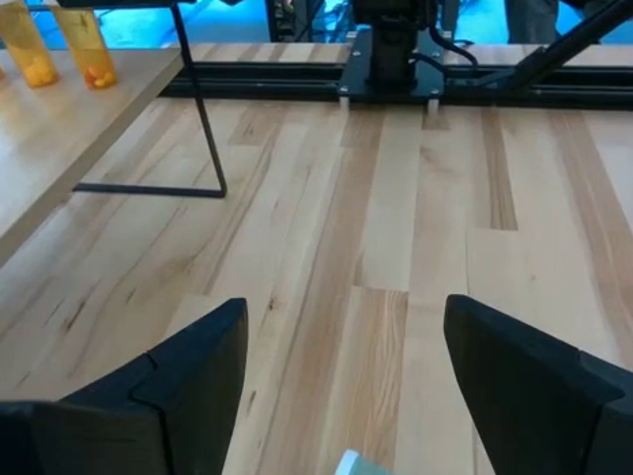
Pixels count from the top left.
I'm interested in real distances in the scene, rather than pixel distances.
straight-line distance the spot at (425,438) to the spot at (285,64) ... 20.4 inches.
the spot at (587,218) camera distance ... 15.4 inches.
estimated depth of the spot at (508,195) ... 16.6 inches.
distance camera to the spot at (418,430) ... 10.7 inches.
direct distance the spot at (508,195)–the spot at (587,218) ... 2.7 inches.
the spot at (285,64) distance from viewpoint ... 24.4 inches.
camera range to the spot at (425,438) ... 10.5 inches.
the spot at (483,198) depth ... 16.6 inches.
